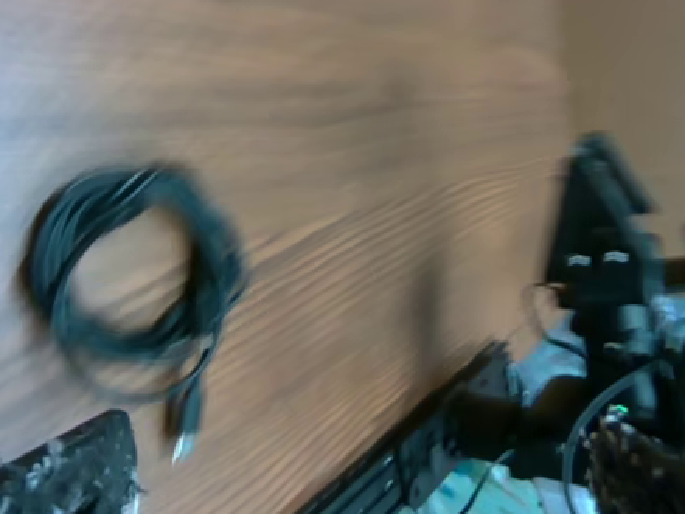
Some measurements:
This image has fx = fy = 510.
which of the spot at pixel (x=114, y=384) and the spot at pixel (x=317, y=409) does the camera see from farther away
Reply in plain English.

I think the spot at pixel (x=317, y=409).

Does the spot at pixel (x=238, y=347) fall at a range of less than 77 cm from the camera?

yes

Please compare the spot at pixel (x=490, y=137) and the spot at pixel (x=180, y=371) and say which is nearer to the camera. Reply in plain English.

Closer: the spot at pixel (x=180, y=371)

Distance of the spot at pixel (x=67, y=297) from the lens? [cm] Reply in plain English.

Depth: 26.8 cm.

